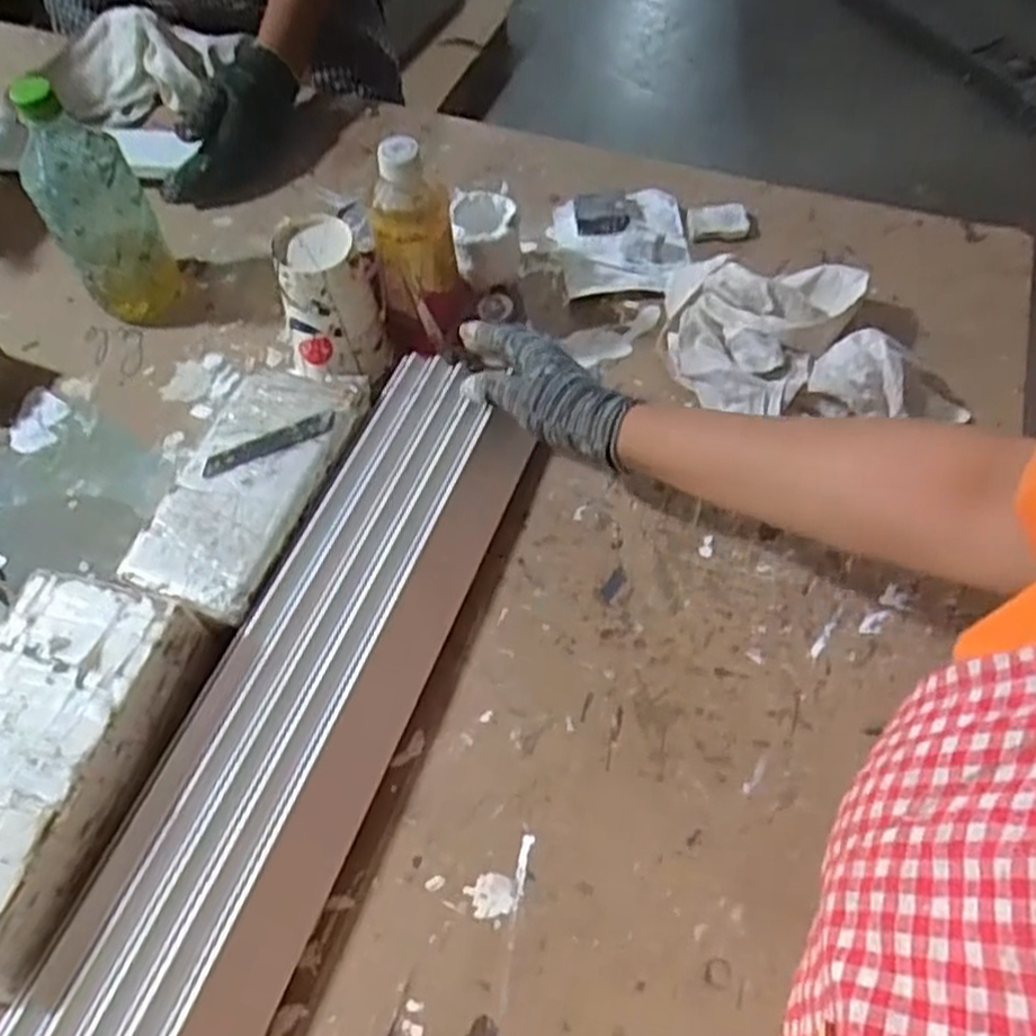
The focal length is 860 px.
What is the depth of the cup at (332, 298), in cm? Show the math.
Edges: (314, 214), (346, 375)
True size ≈ 13.2 cm
Size in the image = √((346 - 314)² + (375 - 214)²) = 164 px
Distance from the camera = focal length × true size / size in the image = 860 × 13.2 / 164 = 69.2 cm
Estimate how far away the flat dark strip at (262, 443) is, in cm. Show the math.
Edges: (202, 471), (334, 418)
True size ≈ 10.4 cm
Size in the image = √((334 - 202)² + (471 - 418)²) = 142 px
Distance from the camera = focal length × true size / size in the image = 860 × 10.4 / 142 = 63.0 cm
